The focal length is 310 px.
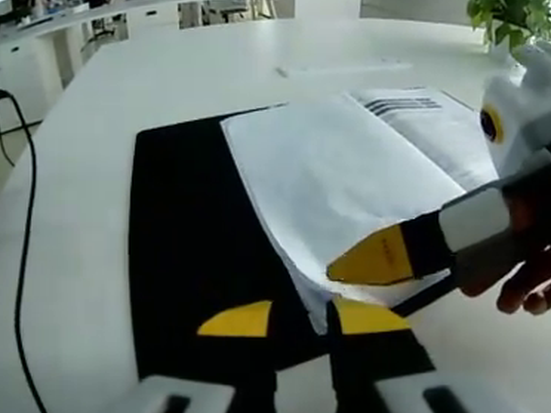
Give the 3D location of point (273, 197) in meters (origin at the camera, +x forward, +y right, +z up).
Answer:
(0.278, -0.002, 0.008)

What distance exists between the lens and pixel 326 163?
0.308 metres

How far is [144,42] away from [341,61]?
60.9cm

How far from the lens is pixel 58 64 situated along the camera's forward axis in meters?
2.268

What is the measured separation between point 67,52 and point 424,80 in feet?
10.366

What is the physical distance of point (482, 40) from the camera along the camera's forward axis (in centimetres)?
93.5

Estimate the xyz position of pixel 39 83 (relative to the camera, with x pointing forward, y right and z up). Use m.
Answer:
(1.806, -1.906, 0.866)

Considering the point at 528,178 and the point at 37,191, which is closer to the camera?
the point at 528,178

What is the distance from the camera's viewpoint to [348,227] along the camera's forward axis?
24.5cm

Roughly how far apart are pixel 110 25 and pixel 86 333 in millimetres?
5844

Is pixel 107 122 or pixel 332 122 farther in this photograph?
pixel 107 122

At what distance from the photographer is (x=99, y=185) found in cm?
29.7

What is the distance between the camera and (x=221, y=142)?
1.143 feet

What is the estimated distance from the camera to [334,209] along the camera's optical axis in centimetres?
26.0

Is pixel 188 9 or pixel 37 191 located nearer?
pixel 37 191

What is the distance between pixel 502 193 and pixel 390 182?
0.163 meters

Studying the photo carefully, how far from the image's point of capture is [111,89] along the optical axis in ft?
1.648

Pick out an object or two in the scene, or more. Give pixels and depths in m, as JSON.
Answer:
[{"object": "potted plant", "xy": [519, 5], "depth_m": 0.512}]
